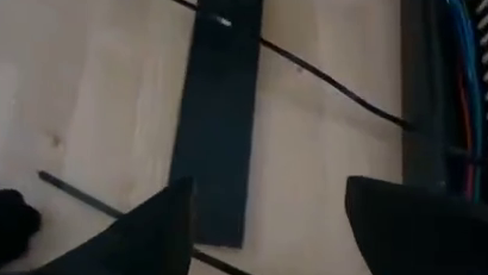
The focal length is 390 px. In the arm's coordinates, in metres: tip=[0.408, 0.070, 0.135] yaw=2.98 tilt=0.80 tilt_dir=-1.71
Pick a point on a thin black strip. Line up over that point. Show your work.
Thin black strip: at (208, 260)
Spot straight below the gripper: (267, 254)
Error right in the picture ≈ -0.034 m
Error up in the picture ≈ -0.003 m
Picture right, in the arm's axes = (cos(yaw), sin(yaw)) = (cos(2.98), sin(2.98)) = (-0.987, 0.161)
Picture up, in the arm's axes = (-sin(yaw), cos(yaw)) = (-0.161, -0.987)
Move = error right · picture right + error up · picture up = -0.034 · (-0.987, 0.161) + (-0.003) · (-0.161, -0.987) = (0.034, -0.003) m
Target = tip + move = (0.408, 0.070) + (0.034, -0.003) = (0.442, 0.067) m
Length of the move = √(0.034² + (-0.003)²) = 0.034 m
Lined up before the move (within 0.02 m)? 0.034 ≥ 0.02, so no
